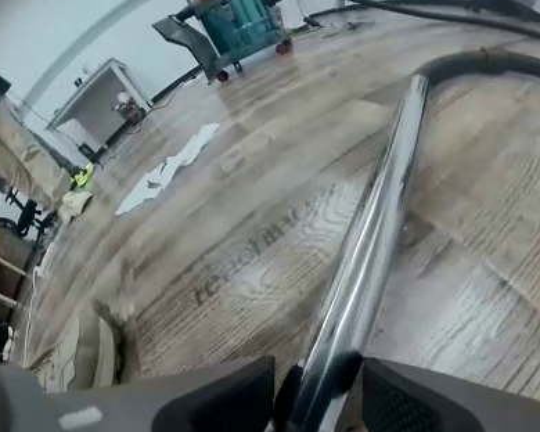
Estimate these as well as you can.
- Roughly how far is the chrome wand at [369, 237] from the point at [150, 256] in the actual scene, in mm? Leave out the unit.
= 270
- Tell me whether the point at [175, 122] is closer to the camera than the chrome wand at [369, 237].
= No.
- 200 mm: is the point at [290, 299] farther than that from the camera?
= No.
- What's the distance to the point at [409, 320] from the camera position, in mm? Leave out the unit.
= 91
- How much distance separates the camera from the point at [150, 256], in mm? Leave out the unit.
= 267
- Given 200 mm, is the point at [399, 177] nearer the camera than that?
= Yes.
